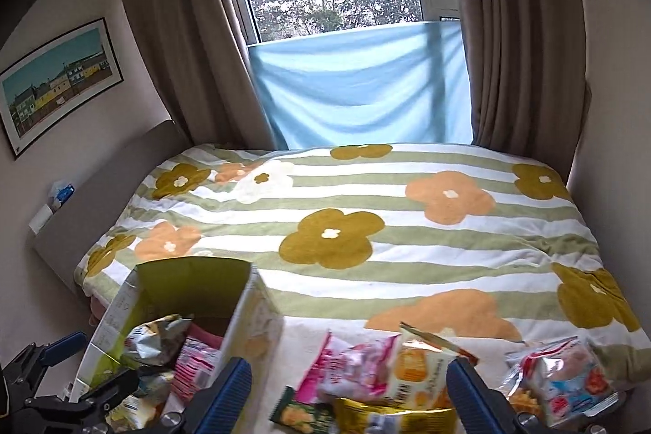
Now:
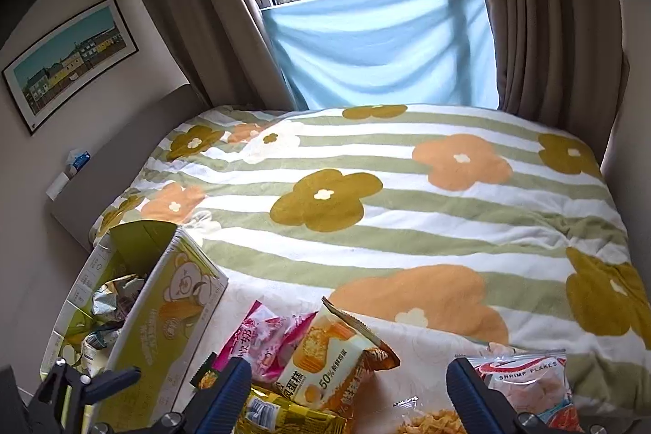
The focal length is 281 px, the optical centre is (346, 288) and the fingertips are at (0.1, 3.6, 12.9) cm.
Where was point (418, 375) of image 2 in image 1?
[483, 372]
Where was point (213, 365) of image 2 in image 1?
[294, 398]
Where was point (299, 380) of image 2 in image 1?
[407, 390]
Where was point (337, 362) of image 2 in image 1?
[438, 369]
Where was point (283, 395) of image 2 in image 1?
[393, 406]
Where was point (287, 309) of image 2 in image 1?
[359, 338]
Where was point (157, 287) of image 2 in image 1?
[243, 324]
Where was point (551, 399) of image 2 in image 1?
[584, 362]
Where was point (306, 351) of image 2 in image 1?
[406, 366]
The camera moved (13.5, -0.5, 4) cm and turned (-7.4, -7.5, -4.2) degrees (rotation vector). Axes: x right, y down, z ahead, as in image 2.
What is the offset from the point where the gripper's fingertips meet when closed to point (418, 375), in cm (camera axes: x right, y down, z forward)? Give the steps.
Match in image 1: (483, 372)
Lens distortion: too large to triangulate
Depth by eye ~ 25.9 cm
Right of the camera ~ 7.1 cm
Down from the camera ~ 8.6 cm
Offset = (right, down, depth) - fingertips = (7.1, 8.6, 25.9) - (0.1, 3.6, 12.9) = (7.0, 5.0, 13.0) cm
Between the fingers? no
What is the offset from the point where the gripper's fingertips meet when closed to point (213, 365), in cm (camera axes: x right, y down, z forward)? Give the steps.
Match in image 1: (294, 398)
Lens distortion: too large to triangulate
Depth by eye ~ 30.8 cm
Right of the camera ~ -16.4 cm
Down from the camera ~ 9.5 cm
Offset = (right, down, depth) - fingertips = (-16.4, 9.5, 30.8) - (0.1, 3.6, 12.9) = (-16.5, 5.9, 17.9) cm
Between the fingers? no
